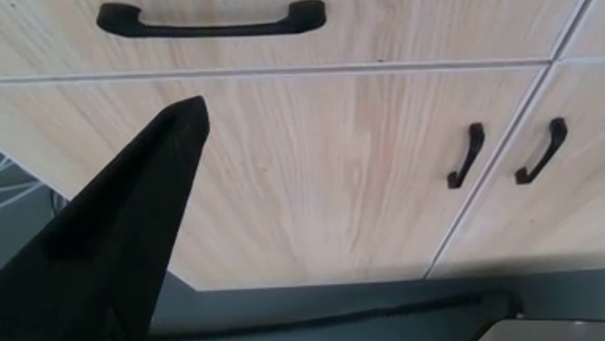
- Estimate depth: the point at 471,161.
- 46.3 centimeters
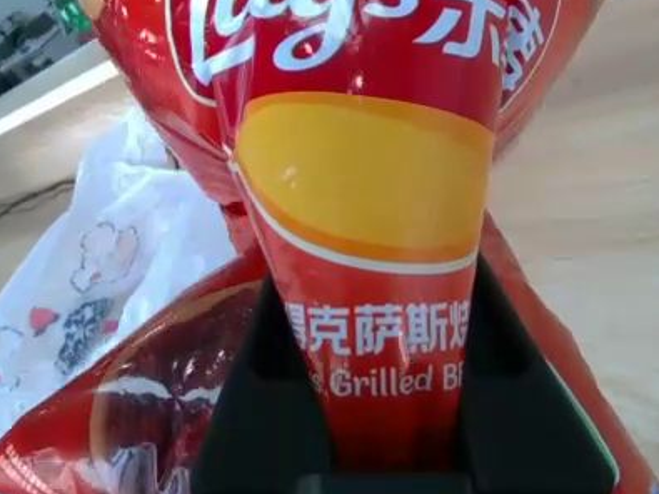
- Estimate depth: the point at 629,217.
- 34.4 centimeters
